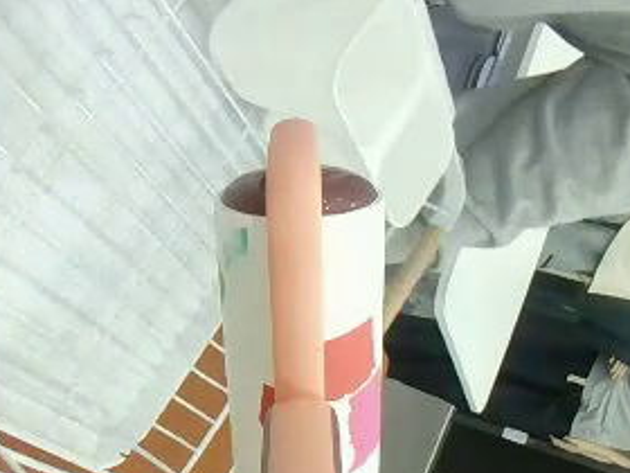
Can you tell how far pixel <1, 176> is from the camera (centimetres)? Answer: 43.9 centimetres
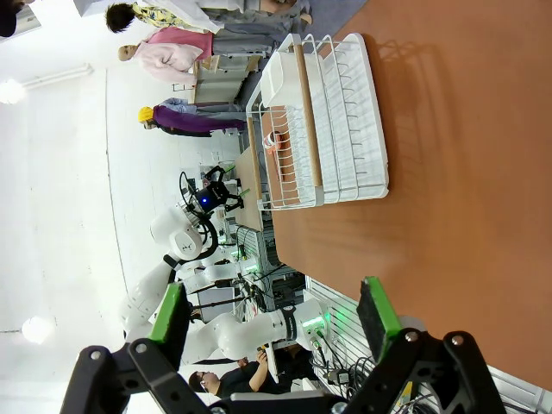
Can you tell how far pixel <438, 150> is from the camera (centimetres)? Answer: 41.4 centimetres
